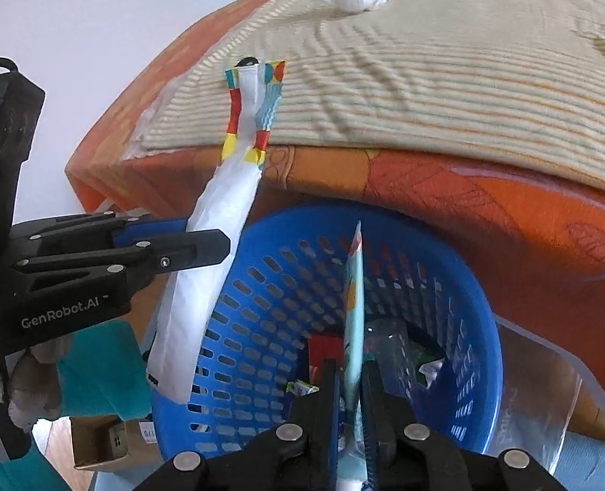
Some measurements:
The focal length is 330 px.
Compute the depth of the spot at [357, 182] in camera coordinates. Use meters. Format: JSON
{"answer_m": 0.176}
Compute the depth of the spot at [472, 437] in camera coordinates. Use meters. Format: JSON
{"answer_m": 0.126}
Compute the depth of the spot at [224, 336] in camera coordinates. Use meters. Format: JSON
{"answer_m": 0.299}
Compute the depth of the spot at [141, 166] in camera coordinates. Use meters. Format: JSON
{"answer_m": 0.333}
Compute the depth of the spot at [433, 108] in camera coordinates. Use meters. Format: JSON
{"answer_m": 0.174}
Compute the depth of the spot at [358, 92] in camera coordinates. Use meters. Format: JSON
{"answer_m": 0.208}
